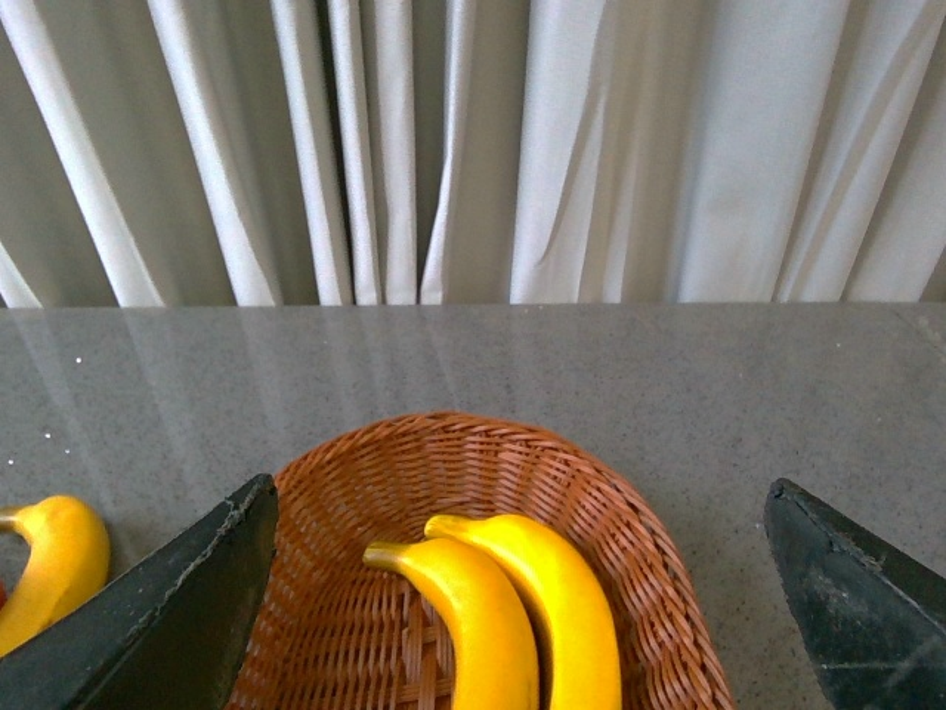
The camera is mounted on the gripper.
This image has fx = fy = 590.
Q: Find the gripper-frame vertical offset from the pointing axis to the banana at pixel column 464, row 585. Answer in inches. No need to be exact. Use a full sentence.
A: In the gripper's frame, the vertical correction needed to align with the banana at pixel column 464, row 585 is 7 in down.
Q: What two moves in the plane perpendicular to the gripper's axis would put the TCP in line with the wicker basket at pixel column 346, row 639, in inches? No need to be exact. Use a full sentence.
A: To center the wicker basket at pixel column 346, row 639 on the tool axis, the gripper moves 3 in left and 8 in down.
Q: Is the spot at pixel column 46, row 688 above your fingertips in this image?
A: No.
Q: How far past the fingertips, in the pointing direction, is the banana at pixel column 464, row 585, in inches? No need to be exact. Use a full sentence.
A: Moving straight along its axis, the tool tip reaches the level of the banana at pixel column 464, row 585 after 5 in.
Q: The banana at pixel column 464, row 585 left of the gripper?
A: yes
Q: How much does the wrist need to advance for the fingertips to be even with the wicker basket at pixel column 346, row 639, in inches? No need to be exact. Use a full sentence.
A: Counting only the direction the gripper points, the wicker basket at pixel column 346, row 639 is ahead of the jaw tips by 5 in.
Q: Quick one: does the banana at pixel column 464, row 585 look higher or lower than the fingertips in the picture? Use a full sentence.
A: The banana at pixel column 464, row 585 is lower in the picture.
